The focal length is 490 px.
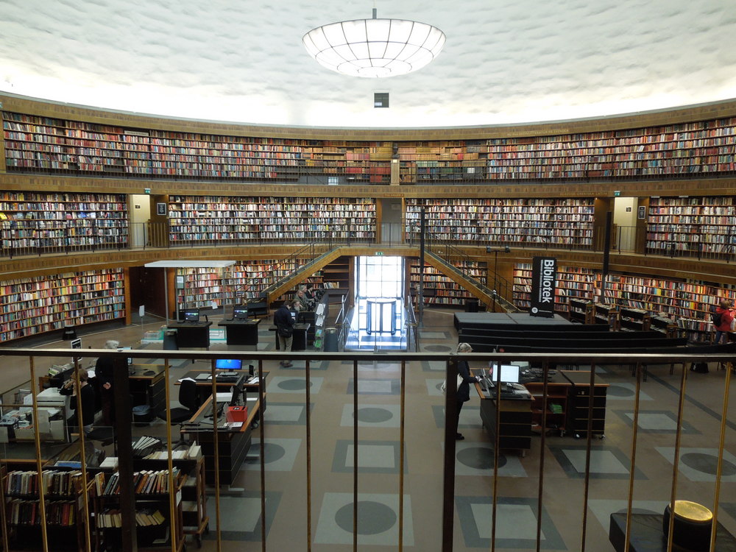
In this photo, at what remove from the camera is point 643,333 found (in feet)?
33.1

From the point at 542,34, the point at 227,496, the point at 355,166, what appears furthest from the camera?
the point at 355,166

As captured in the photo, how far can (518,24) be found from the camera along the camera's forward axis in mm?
11297

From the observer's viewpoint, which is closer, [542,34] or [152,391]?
[152,391]

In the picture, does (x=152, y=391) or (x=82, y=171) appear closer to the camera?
(x=152, y=391)

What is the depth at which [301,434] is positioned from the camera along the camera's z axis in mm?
6531

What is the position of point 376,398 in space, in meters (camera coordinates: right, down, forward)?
(0.13, 1.95, 7.82)

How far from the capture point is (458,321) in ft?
38.9

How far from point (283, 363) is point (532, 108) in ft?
38.6

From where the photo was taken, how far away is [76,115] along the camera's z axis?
12.8 metres

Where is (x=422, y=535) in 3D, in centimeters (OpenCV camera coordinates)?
(50, 236, 445)

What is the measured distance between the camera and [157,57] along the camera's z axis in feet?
41.0

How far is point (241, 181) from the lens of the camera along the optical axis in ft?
53.8

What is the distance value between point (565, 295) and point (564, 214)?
252 cm

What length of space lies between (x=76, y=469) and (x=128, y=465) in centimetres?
265

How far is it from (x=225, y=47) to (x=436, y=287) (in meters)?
9.67

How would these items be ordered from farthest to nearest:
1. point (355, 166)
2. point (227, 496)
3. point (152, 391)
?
point (355, 166), point (152, 391), point (227, 496)

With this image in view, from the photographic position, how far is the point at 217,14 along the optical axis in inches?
425

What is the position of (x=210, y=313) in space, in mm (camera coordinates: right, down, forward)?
(-4862, 1167, 15102)

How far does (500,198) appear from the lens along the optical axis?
633 inches

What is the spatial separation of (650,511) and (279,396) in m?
5.33

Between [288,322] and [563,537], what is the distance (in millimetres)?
6646

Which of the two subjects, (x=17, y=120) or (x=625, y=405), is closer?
(x=625, y=405)
